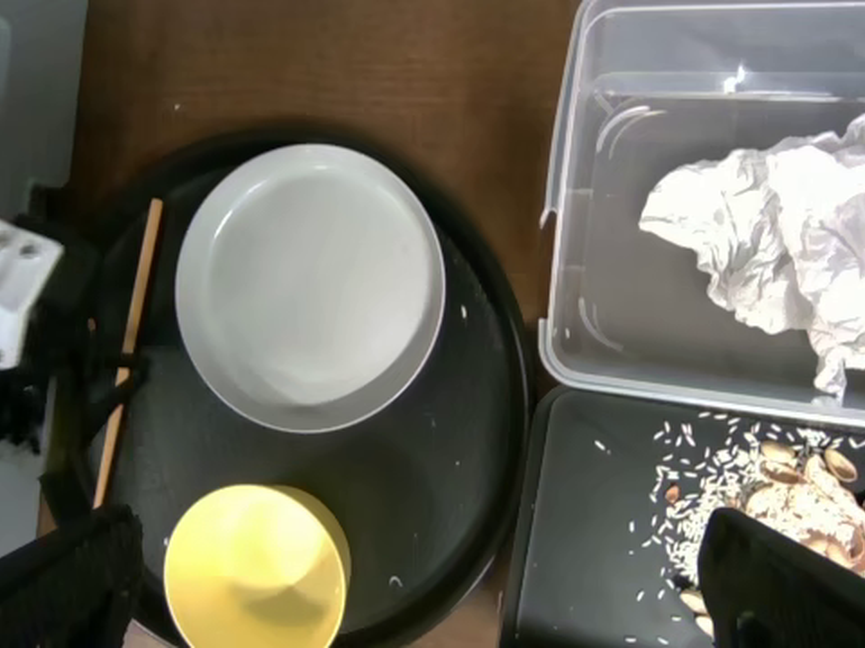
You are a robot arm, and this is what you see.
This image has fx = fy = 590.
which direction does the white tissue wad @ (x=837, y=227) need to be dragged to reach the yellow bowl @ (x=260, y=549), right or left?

Left.

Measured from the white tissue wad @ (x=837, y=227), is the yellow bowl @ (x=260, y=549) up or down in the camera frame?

Down.

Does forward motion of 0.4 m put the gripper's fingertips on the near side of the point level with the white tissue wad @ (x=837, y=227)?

No.

